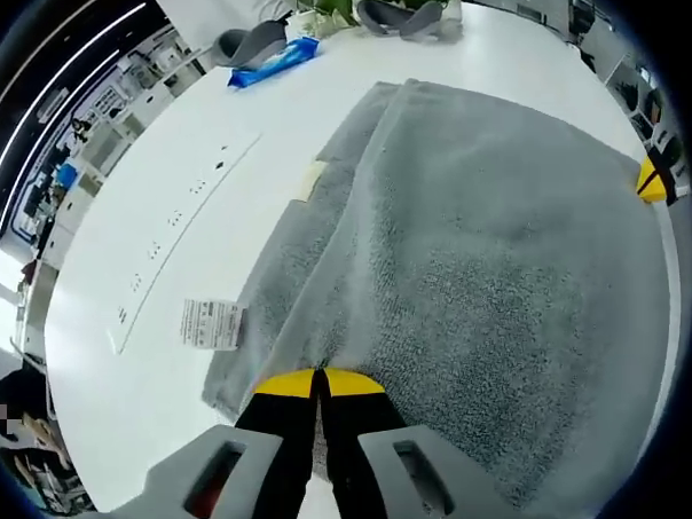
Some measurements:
[request] In terms of depth, which comes first from the camera: the grey towel at <477, 256> or the blue packet at <273, 63>?
[reply] the grey towel
[request] In terms of depth, which comes first from the camera: the long white strip at <167, 242> or the surface at <235, 380>?
[reply] the surface at <235, 380>
[request] In terms of depth, which comes first from the camera: the surface at <465, 330> or the white table at <144, 187>?
[reply] the surface at <465, 330>
[request] In terms of depth, which comes first from the camera: the surface at <170, 280> or the surface at <366, 238>?
[reply] the surface at <366, 238>
[request] In terms of depth, which comes first from the camera: the surface at <330, 140> or the surface at <455, 240>?
[reply] the surface at <455, 240>
[request] How far from the camera would you say the surface at <189, 115> is?
[reply] 0.358 metres
